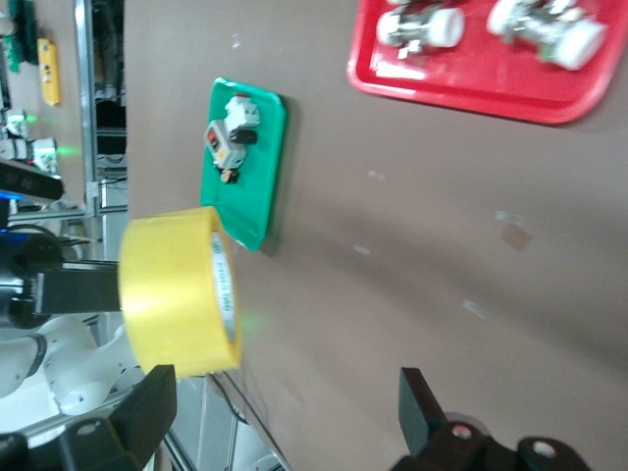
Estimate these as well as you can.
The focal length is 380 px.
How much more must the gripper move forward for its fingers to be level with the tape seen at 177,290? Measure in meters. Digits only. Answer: 0.050
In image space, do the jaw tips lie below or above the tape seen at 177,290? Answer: Below.
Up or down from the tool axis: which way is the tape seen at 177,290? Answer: up
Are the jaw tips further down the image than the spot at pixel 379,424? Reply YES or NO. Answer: NO.
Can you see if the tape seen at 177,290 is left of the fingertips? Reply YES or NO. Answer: YES.
